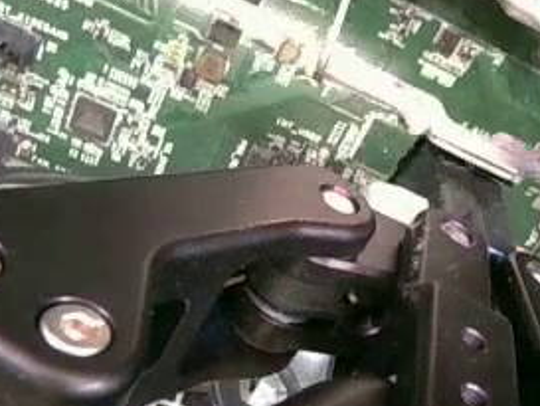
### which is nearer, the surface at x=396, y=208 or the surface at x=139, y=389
the surface at x=139, y=389

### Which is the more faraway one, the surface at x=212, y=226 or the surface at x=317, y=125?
the surface at x=317, y=125

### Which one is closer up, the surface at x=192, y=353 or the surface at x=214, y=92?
the surface at x=192, y=353

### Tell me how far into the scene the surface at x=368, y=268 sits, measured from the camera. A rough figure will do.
112 mm

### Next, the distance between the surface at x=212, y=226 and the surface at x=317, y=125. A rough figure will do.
119 mm

